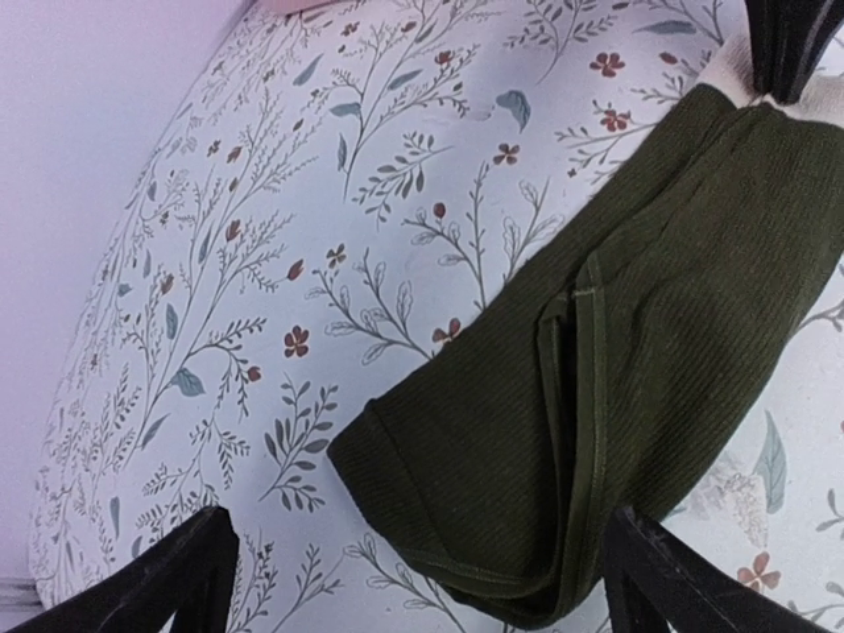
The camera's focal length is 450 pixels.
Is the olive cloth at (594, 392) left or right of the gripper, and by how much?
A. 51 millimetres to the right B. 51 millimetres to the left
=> A
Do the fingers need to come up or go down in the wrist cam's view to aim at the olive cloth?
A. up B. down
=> A
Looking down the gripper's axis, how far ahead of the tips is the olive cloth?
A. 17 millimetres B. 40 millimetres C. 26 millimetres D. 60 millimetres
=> B
